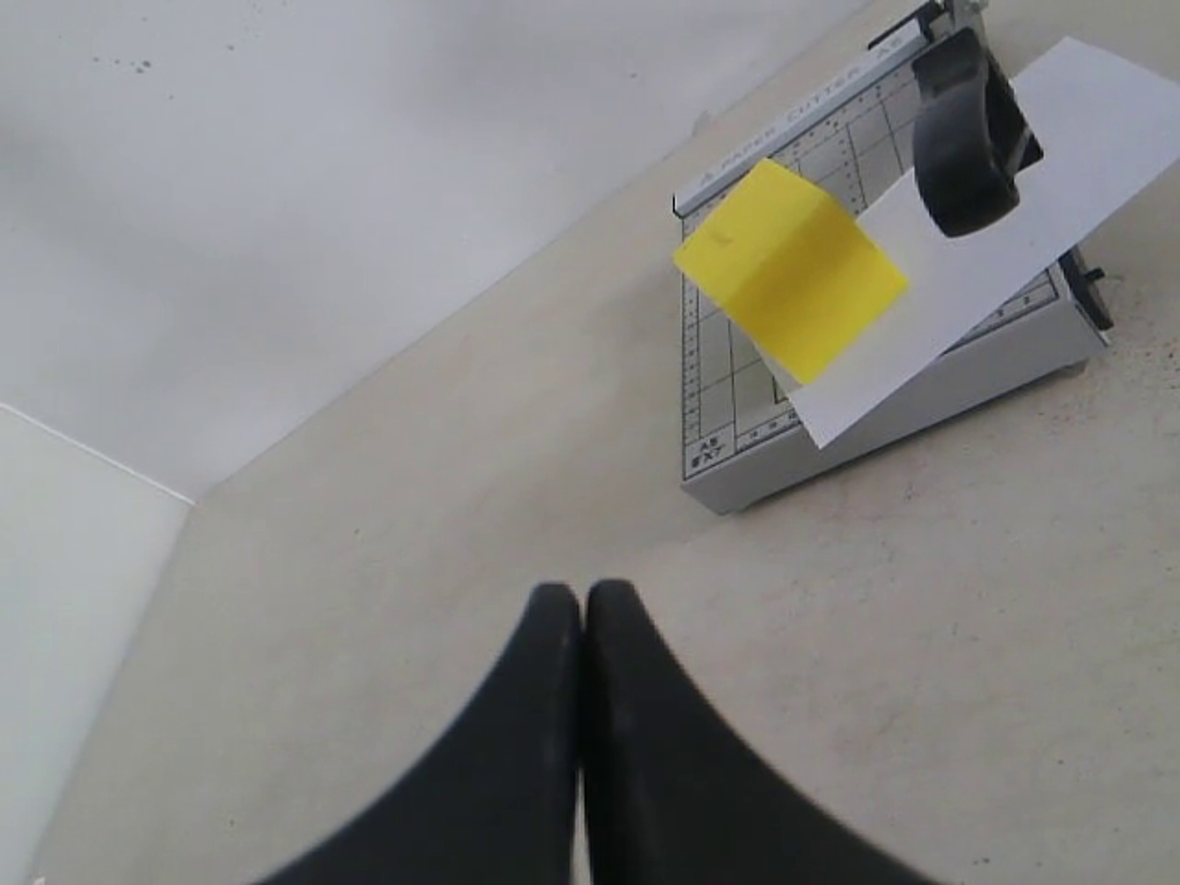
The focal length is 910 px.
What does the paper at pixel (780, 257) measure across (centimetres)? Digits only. 8.2
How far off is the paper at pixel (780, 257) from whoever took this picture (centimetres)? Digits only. 36.0
